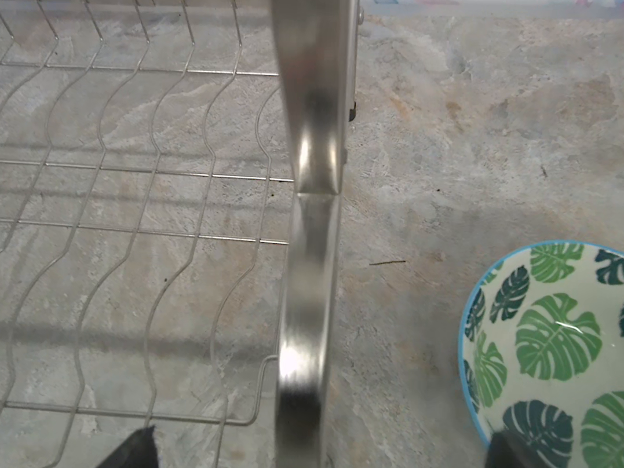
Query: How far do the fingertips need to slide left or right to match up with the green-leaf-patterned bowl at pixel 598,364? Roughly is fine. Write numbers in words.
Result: right by fifteen centimetres
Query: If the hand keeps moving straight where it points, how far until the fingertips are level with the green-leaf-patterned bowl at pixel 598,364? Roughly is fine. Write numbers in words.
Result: ten centimetres
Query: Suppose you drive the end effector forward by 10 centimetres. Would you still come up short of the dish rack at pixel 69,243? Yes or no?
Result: yes
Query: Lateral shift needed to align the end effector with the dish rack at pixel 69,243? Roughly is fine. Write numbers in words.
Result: left by seventeen centimetres
